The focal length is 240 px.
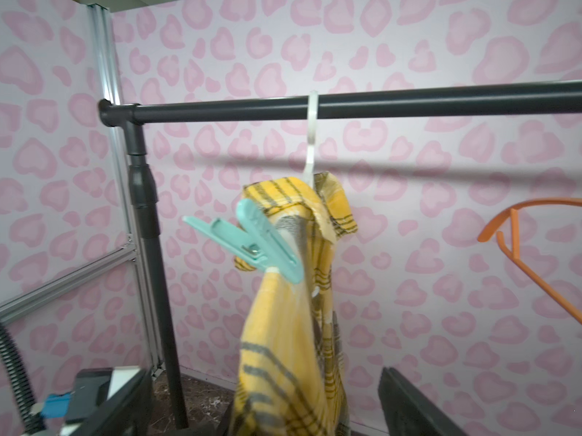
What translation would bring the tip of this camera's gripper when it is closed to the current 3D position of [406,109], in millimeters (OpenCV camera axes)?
(97, -128, 104)

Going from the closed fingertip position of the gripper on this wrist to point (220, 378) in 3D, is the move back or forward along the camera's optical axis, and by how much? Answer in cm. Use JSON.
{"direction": "back", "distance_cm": 1.8}

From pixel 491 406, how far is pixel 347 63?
739 millimetres

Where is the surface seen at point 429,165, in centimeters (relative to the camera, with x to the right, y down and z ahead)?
(25.7, -9.2, 49.2)

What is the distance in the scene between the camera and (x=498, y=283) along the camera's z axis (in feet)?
1.685

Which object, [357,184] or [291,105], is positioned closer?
[291,105]

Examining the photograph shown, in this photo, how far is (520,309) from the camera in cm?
51.5

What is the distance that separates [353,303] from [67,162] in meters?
0.716

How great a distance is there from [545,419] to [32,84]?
120.3cm

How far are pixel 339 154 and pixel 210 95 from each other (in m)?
0.316

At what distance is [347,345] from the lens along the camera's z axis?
2.042 feet

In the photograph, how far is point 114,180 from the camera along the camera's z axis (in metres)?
0.601

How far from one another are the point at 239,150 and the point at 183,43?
0.246m

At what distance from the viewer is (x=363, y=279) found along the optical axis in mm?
575

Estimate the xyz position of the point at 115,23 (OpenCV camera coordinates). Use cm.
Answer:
(-41.3, -42.5, 53.1)

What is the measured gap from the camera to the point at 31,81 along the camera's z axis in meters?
0.421

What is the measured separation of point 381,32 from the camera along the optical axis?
45.5 cm

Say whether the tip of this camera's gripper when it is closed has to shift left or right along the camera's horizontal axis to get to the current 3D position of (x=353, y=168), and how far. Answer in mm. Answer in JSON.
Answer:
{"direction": "right", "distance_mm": 135}

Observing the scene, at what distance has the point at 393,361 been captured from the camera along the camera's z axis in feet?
1.983

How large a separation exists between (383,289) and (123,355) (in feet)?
2.453

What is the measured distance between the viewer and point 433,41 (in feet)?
1.457

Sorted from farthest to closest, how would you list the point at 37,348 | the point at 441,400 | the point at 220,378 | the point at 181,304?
the point at 181,304
the point at 441,400
the point at 37,348
the point at 220,378

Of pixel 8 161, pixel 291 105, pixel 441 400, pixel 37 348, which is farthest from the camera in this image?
pixel 441 400

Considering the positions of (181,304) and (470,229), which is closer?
(470,229)

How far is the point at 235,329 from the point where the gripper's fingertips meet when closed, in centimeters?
66.7

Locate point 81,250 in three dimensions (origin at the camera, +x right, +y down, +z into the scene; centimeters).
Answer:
(-50.3, 7.4, 53.3)

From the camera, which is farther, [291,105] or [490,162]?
[490,162]
